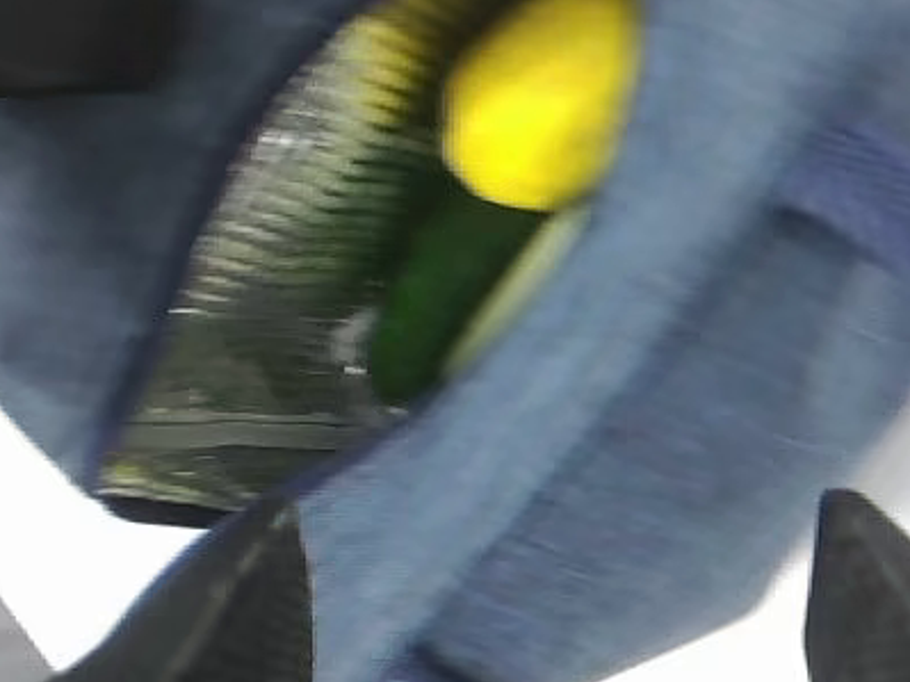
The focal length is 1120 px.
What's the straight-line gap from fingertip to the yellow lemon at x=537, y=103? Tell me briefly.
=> Approximately 18.4 centimeters.
